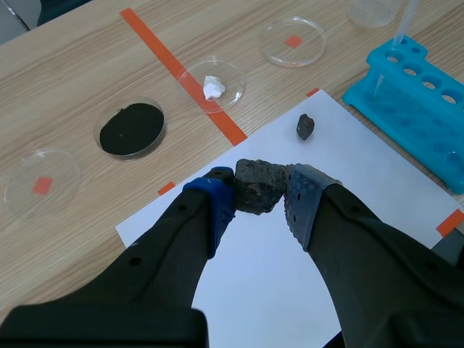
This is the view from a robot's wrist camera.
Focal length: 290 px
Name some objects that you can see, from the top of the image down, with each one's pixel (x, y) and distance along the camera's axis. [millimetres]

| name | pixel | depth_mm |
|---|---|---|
| plastic pipette | [408, 13] | 245 |
| clear petri dish | [296, 41] | 395 |
| clear petri dish | [234, 82] | 372 |
| white chunk | [213, 88] | 354 |
| blue test tube rack | [418, 105] | 312 |
| black powder | [134, 127] | 350 |
| clear petri dish | [129, 128] | 350 |
| clear petri dish | [45, 180] | 332 |
| white paper sheet | [259, 288] | 263 |

